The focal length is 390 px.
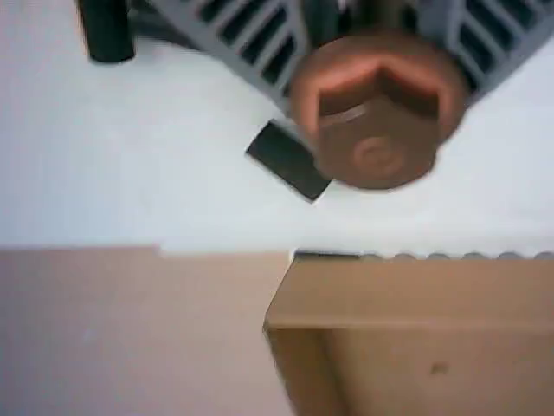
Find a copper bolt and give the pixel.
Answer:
(376, 107)

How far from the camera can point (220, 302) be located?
10.78 inches

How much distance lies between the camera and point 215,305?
273 mm
